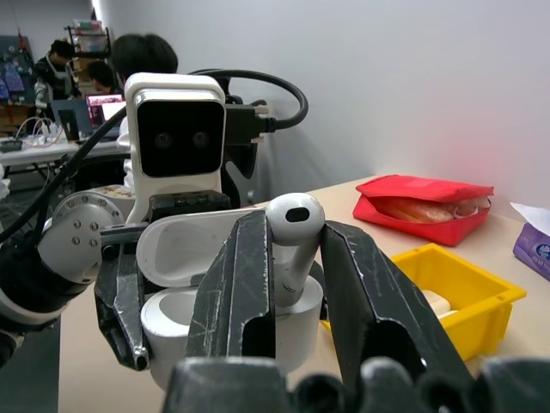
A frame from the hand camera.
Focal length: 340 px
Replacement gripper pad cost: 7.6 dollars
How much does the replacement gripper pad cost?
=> The replacement gripper pad costs 7.6 dollars.
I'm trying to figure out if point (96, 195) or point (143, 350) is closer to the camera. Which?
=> Point (143, 350).
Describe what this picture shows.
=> Black gripper jaws are around a white object shaped like an oversized earbud, with another robot arm, a yellow bin and a red pouch nearby and people at a desk in the background.
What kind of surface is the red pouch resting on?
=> A light beige tabletop.
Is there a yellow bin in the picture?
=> Yes, there is.
